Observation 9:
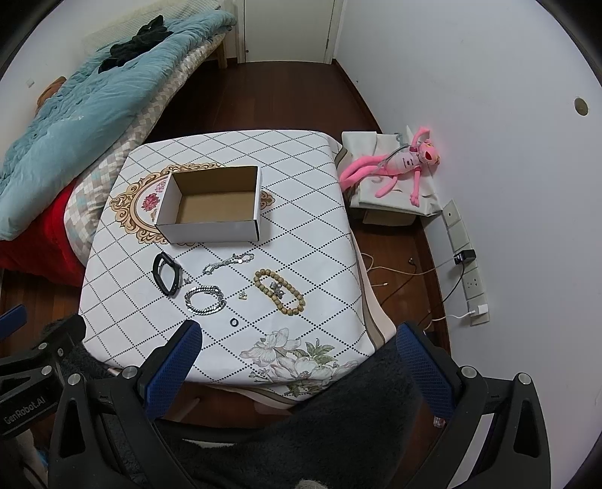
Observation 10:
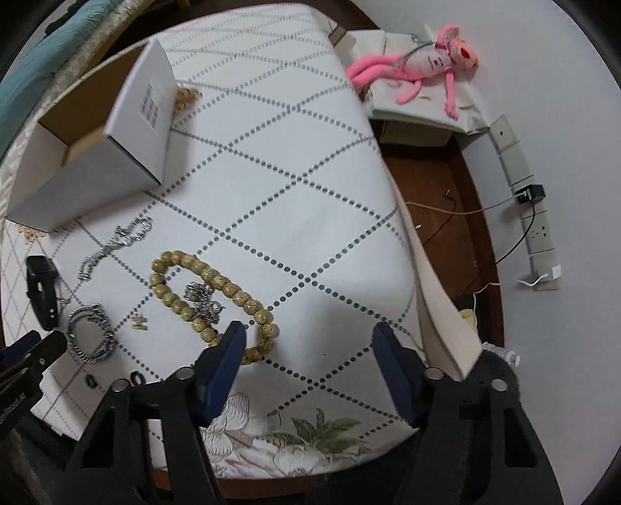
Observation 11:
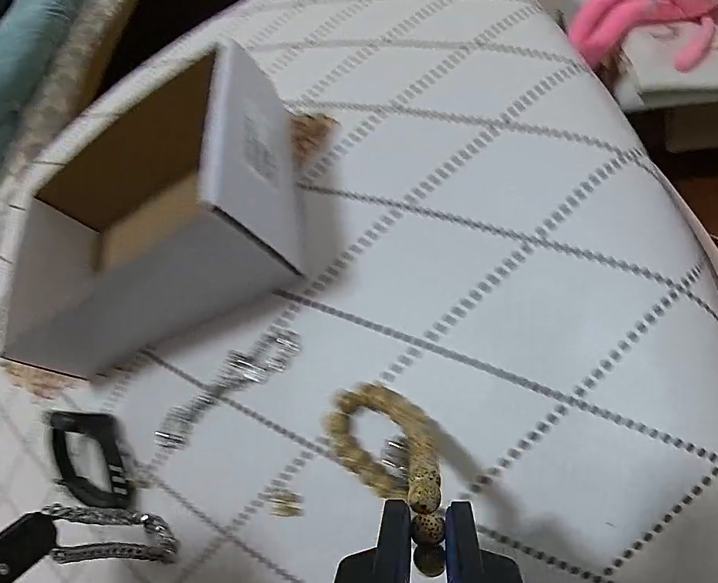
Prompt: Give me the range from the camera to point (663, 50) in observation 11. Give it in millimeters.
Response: It's about 480 mm away.

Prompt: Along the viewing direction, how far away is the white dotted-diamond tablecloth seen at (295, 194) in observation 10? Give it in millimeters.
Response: 155 mm from the camera.

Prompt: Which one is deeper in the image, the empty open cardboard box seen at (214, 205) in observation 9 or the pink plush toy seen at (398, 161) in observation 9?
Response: The pink plush toy is further.

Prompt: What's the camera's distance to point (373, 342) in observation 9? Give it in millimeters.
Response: I'd say 365 mm.

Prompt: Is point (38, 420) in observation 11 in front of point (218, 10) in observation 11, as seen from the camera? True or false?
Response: True.

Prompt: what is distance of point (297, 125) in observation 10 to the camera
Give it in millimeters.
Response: Around 162 mm.

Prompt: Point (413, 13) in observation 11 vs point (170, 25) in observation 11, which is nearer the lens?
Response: Closer: point (413, 13) in observation 11

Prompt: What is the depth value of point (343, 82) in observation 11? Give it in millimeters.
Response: Roughly 278 mm.

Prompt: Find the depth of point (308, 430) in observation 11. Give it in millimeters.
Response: Depth: 200 mm.

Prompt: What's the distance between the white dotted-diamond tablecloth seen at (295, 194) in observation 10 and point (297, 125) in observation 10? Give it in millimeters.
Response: Straight line: 61 mm.

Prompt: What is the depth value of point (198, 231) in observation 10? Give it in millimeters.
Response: 150 mm, roughly.

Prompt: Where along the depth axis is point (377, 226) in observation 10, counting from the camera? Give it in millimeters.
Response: Somewhere near 153 mm.

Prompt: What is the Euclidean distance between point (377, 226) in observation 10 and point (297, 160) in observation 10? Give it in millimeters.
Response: Around 72 mm, point to point.

